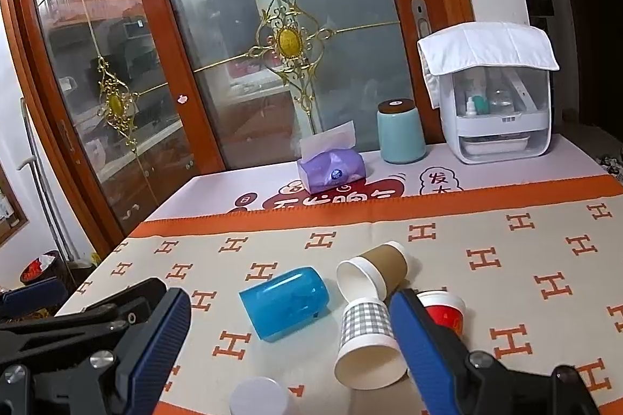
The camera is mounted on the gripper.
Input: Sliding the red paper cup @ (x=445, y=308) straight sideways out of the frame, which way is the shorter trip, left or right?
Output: Right
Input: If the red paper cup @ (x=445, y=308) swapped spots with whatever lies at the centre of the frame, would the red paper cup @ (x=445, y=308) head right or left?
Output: Left
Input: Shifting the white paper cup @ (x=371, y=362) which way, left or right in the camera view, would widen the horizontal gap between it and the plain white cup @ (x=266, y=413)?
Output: Right
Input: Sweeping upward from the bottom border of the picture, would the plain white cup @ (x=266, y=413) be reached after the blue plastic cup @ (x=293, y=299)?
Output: No
